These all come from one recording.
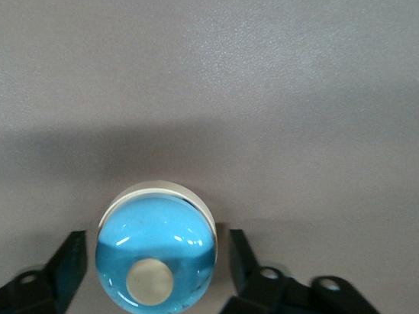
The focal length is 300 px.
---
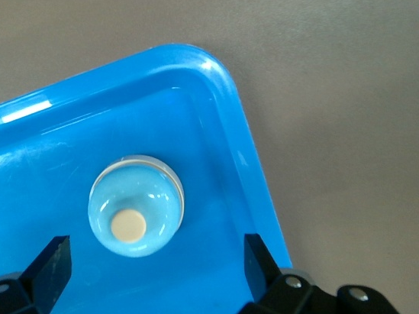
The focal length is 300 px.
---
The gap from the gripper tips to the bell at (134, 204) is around 2.3 centimetres.
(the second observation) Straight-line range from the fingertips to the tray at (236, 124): 7.9 centimetres.
